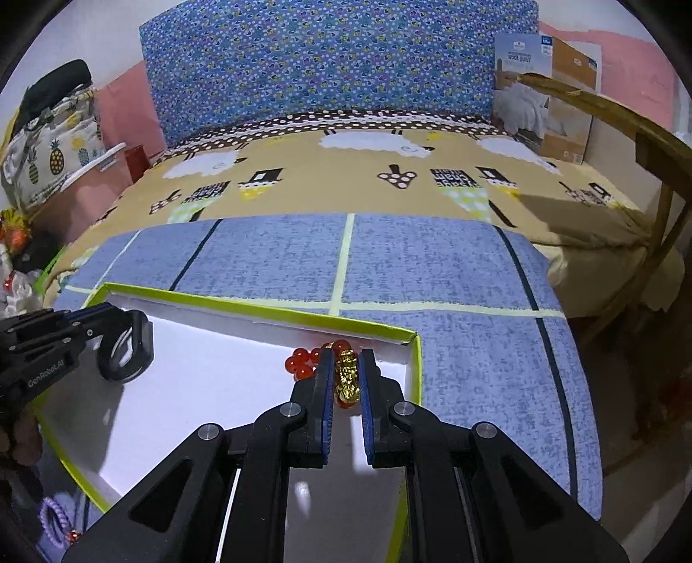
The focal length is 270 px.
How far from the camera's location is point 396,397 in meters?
0.079

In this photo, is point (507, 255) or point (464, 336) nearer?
point (464, 336)

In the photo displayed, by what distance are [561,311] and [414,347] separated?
0.493ft

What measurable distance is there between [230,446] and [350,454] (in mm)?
79

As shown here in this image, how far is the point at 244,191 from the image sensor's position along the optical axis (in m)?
0.502

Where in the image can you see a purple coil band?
[54,520]

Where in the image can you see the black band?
[128, 351]

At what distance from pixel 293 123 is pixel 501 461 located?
120.0 cm

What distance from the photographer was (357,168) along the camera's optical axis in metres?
0.551

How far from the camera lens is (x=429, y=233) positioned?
238 mm

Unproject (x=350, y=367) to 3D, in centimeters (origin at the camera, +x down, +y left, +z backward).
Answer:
(3.6, -0.3, -12.3)

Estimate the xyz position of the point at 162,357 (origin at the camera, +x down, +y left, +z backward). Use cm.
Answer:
(5.0, 13.5, -16.0)

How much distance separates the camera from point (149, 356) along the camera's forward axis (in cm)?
15.5

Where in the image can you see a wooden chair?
[649,143]

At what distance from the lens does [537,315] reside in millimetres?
165

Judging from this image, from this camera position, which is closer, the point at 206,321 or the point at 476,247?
the point at 206,321

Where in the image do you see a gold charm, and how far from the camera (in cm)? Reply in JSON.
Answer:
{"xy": [346, 375], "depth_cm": 11.9}

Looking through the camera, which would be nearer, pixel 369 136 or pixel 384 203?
pixel 384 203

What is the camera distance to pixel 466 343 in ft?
0.515

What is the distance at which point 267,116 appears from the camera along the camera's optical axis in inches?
39.93

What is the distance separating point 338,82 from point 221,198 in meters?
0.863
